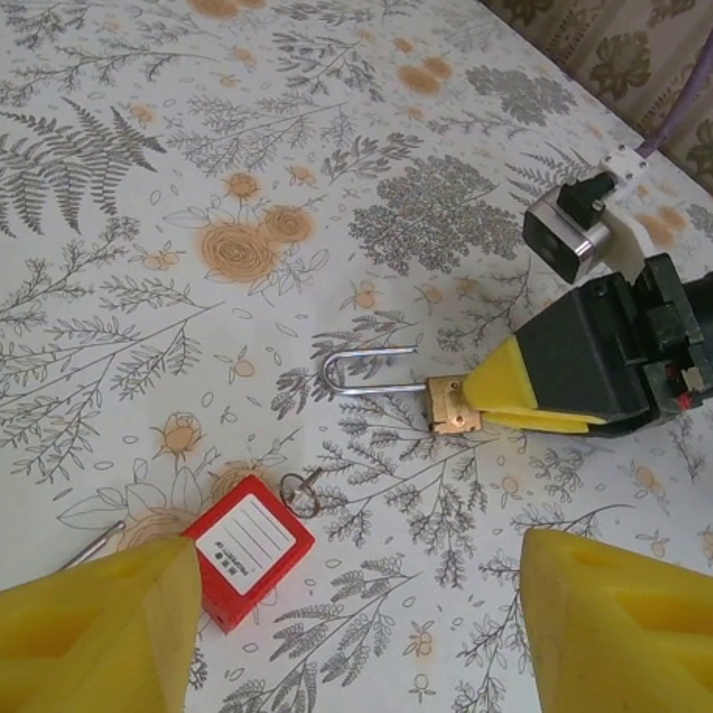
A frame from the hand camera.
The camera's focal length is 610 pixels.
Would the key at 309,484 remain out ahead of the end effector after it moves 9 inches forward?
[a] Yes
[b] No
[b]
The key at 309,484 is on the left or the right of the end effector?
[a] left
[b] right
[a]
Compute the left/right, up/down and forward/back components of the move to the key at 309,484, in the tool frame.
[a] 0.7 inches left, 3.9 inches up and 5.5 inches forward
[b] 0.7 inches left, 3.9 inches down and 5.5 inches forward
[b]
